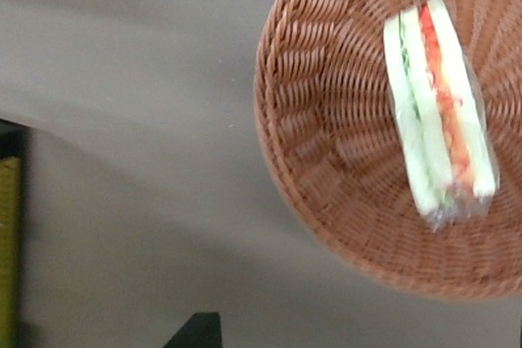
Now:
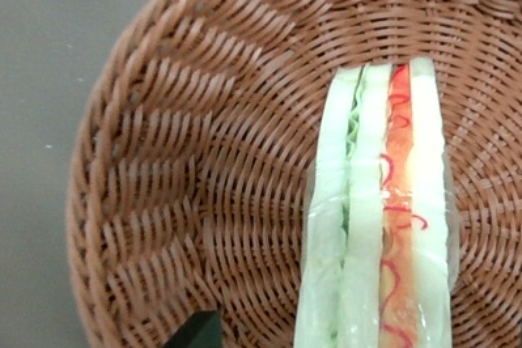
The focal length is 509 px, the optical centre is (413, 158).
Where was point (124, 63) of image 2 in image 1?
[265, 63]
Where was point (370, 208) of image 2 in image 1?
[429, 103]
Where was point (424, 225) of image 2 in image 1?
[461, 103]
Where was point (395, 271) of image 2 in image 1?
[451, 132]
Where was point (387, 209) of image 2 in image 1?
[438, 101]
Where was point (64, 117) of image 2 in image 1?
[233, 104]
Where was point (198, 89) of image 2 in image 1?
[306, 63]
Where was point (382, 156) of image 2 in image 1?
[427, 70]
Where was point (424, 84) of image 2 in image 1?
[439, 17]
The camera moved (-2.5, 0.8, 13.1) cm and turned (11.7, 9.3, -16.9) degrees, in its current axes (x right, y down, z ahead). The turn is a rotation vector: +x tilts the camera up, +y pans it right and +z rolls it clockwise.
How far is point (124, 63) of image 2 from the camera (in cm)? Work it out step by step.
Same point in image 1: (265, 63)
Lens distortion: small
Without the rotation = (265, 63) rotated by (-11.7, -9.3, 16.9) degrees = (197, 112)
Parallax in x = 197 - 124 = 73 px
Pixels from centre = 197 - 413 = -216 px
Depth = (focal length * move right - pixels from centre * move ahead) / parallax = (509 * (-2.5) - (-216) * 13.1) / 73 = (-1272.5 - (-2829.6)) / 73 = 1557.1 / 73 = 21.3 cm
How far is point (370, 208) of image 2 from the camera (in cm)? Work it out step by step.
Same point in image 1: (429, 103)
Lens distortion: small
Without the rotation = (429, 103) rotated by (-11.7, -9.3, 16.9) degrees = (347, 201)
Parallax in x = 347 - 370 = -23 px
Pixels from centre = 347 - 413 = -66 px
Depth = (focal length * move right - pixels from centre * move ahead) / parallax = (509 * (-2.5) - (-66) * 13.1) / (-23) = (-1272.5 - (-864.6)) / (-23) = -407.9 / (-23) = 17.7 cm
